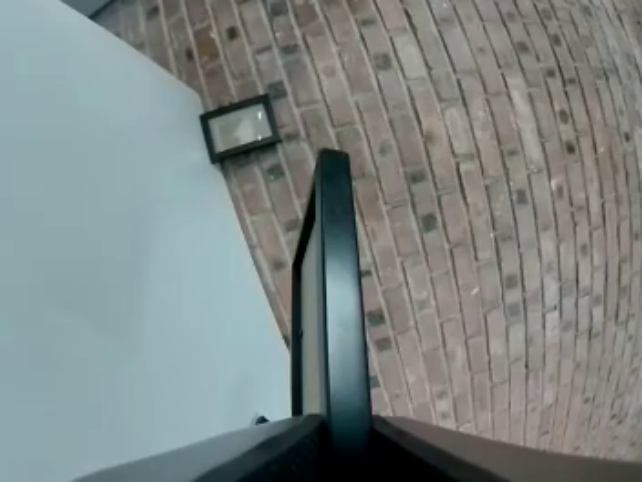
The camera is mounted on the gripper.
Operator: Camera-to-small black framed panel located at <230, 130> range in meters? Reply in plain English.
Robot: Measured from the camera, the small black framed panel located at <230, 130> is 0.508 metres away.
